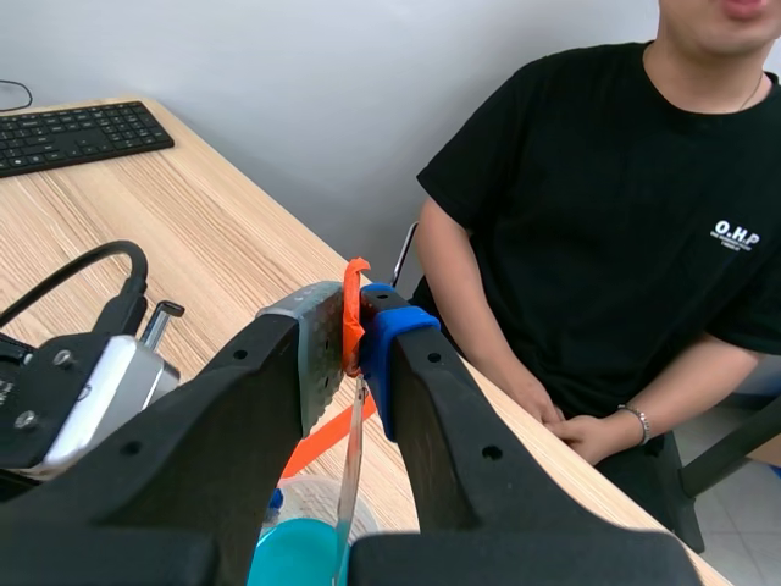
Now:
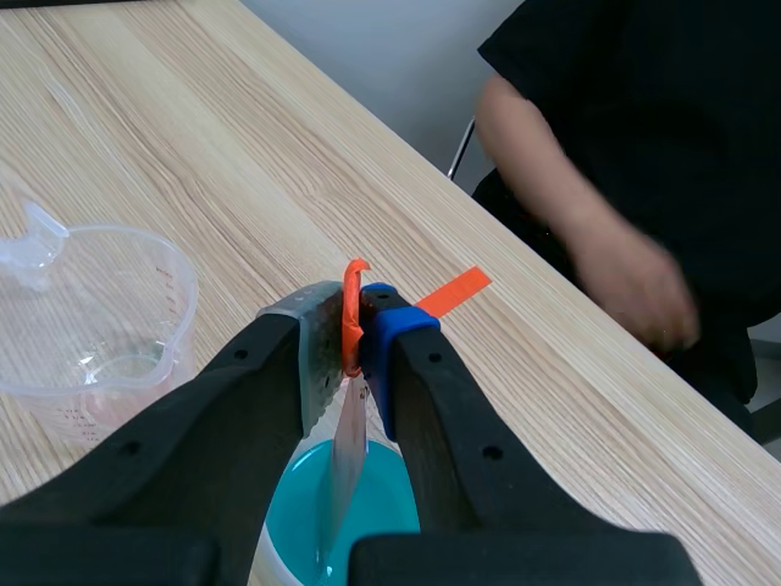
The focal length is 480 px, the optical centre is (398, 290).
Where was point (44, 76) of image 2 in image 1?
[54, 230]
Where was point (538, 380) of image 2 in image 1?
hidden
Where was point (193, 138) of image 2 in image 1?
[174, 275]
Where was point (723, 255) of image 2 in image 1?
[614, 341]
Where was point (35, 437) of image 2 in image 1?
hidden
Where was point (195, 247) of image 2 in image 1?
[178, 370]
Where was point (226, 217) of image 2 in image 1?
[202, 343]
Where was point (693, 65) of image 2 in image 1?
[570, 198]
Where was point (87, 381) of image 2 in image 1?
hidden
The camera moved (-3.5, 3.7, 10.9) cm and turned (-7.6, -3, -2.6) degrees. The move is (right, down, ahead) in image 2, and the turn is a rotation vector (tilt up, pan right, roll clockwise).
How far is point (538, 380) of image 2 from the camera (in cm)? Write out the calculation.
In image 1: hidden, so can't triangulate
Estimated depth ≈ 34.8 cm
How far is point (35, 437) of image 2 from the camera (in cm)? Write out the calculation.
In image 1: hidden, so can't triangulate
Estimated depth ≈ 24.8 cm
